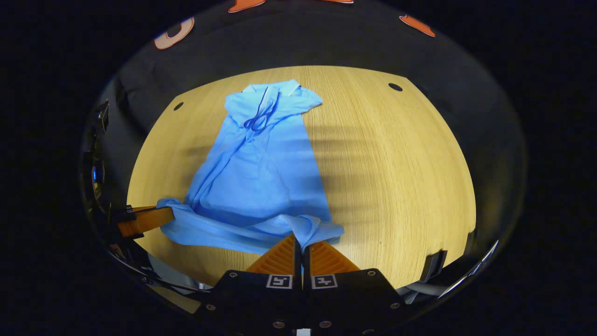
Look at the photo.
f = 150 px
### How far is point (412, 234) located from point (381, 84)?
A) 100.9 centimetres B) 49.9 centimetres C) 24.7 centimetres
B

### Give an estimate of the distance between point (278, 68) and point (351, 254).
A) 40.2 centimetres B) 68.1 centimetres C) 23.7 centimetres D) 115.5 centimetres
B

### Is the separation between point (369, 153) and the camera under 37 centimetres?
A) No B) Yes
B

